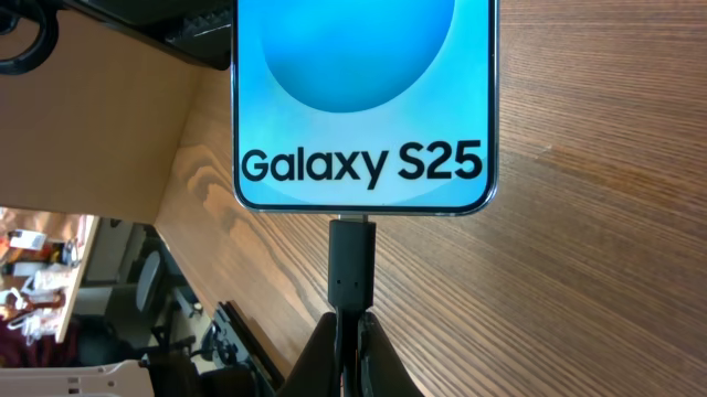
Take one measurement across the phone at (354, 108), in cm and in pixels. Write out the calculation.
Real size ≈ 6.8 cm
Edge pixels: (233, 108), (497, 108)
Apparent size = 497 − 233 = 264 px
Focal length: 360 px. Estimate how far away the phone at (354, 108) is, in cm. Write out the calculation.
Distance from the camera = focal length × real size / apparent size = 360 × 6.8 / 264 = 9.3 cm
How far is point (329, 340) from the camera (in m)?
0.075
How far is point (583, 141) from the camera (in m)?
0.264
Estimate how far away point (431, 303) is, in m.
0.328
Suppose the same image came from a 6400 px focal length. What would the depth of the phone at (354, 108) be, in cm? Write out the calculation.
Distance from the camera = focal length × real size / apparent size = 6400 × 6.8 / 264 = 164.8 cm
